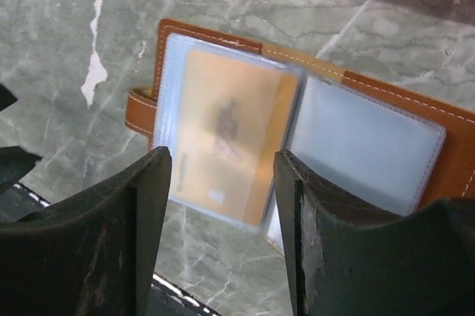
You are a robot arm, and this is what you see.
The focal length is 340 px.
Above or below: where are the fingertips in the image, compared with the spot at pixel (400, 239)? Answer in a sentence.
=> In the image, the fingertips are above the spot at pixel (400, 239).
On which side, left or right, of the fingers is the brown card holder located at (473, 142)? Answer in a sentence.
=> Horizontally, the brown card holder located at (473, 142) is offset from the gripper to the right.
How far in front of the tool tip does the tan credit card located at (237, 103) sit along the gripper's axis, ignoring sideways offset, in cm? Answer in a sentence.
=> The gripper's remaining advance to be level with the tan credit card located at (237, 103) is 2.4 cm.
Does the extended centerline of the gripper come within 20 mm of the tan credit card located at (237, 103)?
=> Yes
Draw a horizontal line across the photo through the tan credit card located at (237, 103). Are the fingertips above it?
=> No.
